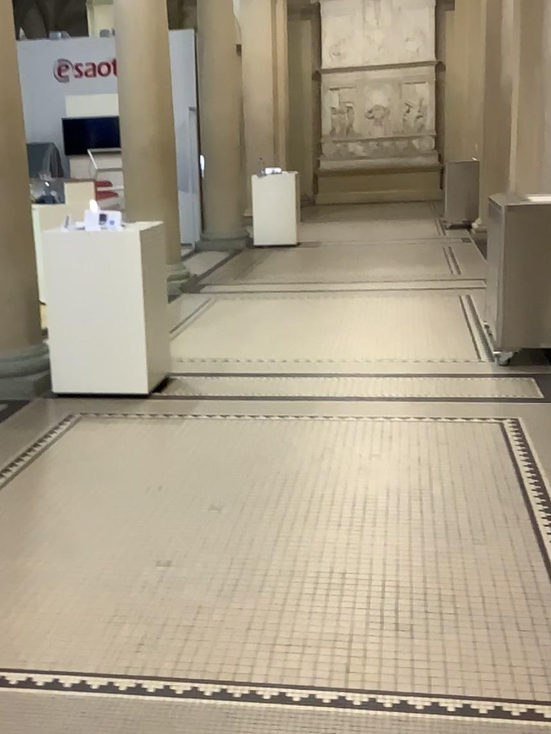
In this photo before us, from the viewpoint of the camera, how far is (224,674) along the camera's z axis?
2896mm

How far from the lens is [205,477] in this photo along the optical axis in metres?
4.54

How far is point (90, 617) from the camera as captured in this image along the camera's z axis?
3256 millimetres

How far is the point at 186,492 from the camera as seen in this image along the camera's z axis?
4.37 m

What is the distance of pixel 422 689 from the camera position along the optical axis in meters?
2.80

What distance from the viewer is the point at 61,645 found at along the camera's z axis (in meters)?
3.08

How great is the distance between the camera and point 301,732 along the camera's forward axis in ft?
8.57

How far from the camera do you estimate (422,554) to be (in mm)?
3694

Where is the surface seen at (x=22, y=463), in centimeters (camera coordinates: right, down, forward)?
(-120, 46, 480)

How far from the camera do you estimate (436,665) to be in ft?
9.60
